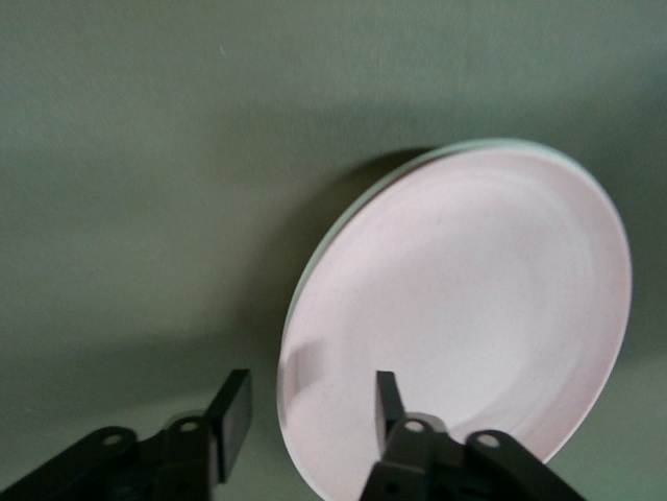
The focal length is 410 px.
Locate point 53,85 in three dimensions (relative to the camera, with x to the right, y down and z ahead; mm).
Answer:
(-102, -61, 145)

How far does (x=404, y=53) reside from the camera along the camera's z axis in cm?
17.8

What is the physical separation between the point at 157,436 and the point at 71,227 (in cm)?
9.2

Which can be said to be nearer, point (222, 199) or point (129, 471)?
point (129, 471)

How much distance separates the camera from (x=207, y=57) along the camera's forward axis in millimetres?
156

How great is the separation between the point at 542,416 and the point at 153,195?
0.240 metres

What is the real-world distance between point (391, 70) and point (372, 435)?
0.177 meters

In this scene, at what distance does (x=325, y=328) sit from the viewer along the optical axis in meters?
0.185

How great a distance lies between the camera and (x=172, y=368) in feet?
0.619

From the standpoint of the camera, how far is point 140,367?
0.184 metres

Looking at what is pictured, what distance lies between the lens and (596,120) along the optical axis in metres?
0.216

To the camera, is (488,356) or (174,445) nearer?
(174,445)

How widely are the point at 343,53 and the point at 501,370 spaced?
18.5 cm

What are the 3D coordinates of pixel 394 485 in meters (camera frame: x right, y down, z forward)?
(0.013, 0.050, 0.087)

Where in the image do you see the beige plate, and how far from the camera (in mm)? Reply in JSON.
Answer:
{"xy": [448, 303], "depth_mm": 204}

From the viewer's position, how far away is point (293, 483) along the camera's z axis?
0.755 ft

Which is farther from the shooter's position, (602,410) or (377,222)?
(602,410)

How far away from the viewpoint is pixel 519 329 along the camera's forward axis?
222 mm
